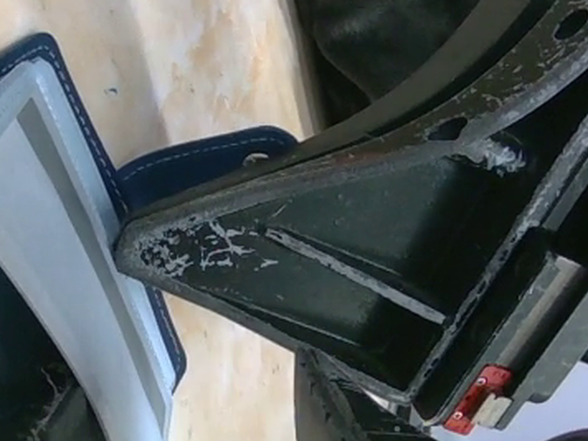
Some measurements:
point (172, 128) compared to point (93, 398), nearer: Point (93, 398)
Euclidean distance point (172, 128) to point (339, 237): 0.08 metres
point (339, 237) z-depth: 0.17 metres
